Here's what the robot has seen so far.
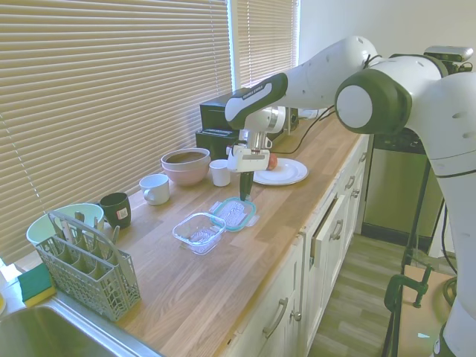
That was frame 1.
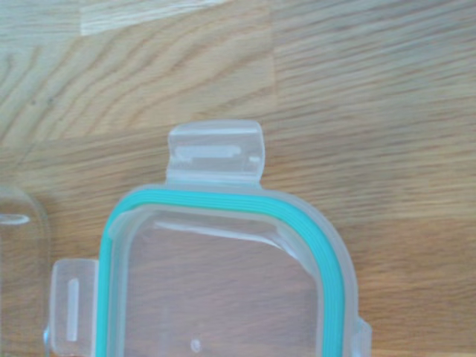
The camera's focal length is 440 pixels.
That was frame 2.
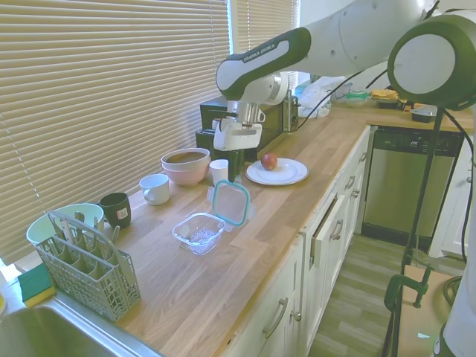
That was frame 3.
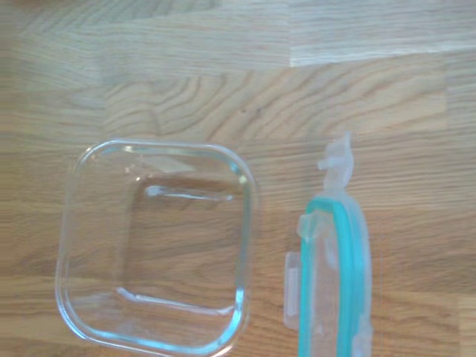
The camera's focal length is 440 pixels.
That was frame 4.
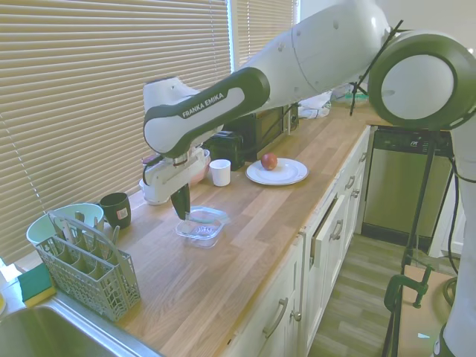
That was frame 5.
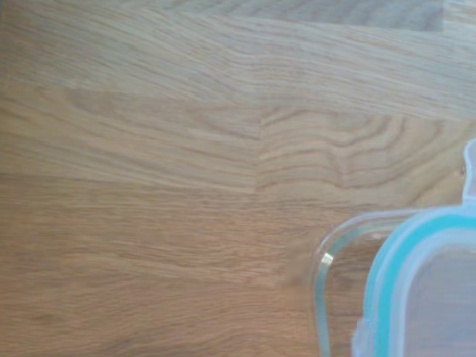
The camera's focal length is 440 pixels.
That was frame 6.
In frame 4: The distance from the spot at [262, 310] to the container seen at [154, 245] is 9 centimetres.
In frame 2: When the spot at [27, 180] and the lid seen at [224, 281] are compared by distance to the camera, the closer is the lid seen at [224, 281].
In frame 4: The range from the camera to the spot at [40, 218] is 36 centimetres.
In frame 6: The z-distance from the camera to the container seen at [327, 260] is 25 centimetres.
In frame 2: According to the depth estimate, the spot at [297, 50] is 19 centimetres from the camera.
